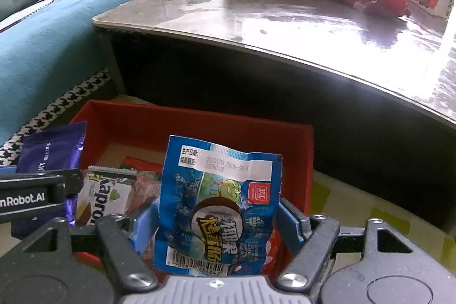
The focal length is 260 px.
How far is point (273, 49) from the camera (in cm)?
23.0
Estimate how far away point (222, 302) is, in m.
0.050
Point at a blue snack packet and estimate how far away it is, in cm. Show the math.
Pixel: (220, 195)
Edge pixels: (159, 203), (273, 216)
Span in pixels = √((273 − 159)² + (216 − 203)²) = 115 px
Real span ≈ 5.7 cm
Depth = focal length × real span ÷ span in pixels = 260 × 5.7 ÷ 115 = 12.9 cm
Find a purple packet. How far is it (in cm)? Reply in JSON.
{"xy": [54, 149], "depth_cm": 18.7}
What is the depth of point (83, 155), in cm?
31.4
